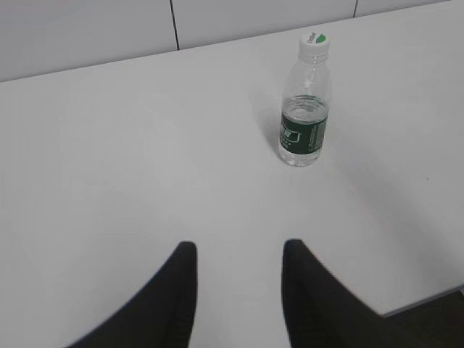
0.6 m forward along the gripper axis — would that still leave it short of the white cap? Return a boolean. False
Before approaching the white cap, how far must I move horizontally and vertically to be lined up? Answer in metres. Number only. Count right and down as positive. (0.078, -0.060)
